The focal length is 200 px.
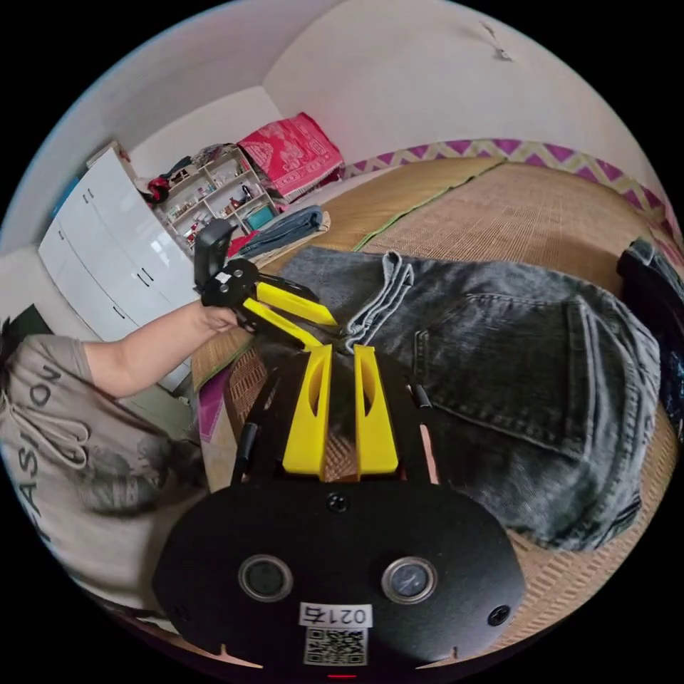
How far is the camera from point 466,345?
0.17m

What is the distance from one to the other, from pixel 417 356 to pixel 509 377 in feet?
0.29

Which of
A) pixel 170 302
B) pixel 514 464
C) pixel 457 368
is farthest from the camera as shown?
pixel 170 302

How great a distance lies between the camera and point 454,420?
0.451ft

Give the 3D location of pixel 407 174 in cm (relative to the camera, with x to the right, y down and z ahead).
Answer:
(33.6, -95.9, 85.4)

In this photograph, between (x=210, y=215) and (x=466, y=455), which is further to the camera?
(x=210, y=215)

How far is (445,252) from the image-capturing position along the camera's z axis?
0.949ft

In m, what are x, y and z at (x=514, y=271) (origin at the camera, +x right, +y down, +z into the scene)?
(0.208, -0.095, 0.190)

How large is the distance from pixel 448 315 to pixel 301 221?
0.59 metres

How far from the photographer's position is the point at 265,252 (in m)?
0.62

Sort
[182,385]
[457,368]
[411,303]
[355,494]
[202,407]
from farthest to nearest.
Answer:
[182,385], [202,407], [411,303], [457,368], [355,494]

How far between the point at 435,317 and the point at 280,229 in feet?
2.04

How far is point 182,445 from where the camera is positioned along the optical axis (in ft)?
1.22

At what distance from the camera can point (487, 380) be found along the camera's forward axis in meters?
0.14

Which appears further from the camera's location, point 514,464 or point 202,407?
point 202,407

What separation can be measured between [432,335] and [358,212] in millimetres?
616

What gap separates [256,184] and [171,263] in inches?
48.75

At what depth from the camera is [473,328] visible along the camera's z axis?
17.8 centimetres

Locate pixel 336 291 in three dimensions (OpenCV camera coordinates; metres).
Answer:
(-0.015, -0.091, 0.314)

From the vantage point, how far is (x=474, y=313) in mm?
187

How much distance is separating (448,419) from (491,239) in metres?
0.33

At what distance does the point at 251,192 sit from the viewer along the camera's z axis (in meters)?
1.70
